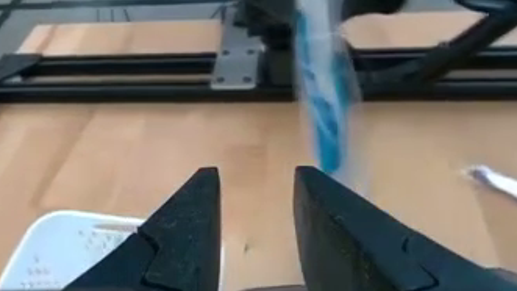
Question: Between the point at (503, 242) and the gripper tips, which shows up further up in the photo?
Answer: the gripper tips

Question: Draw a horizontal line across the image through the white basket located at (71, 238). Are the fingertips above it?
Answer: yes

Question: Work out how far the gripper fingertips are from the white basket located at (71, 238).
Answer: 0.308 m

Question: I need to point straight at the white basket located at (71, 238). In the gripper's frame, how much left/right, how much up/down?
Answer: left 0.113 m, down 0.177 m

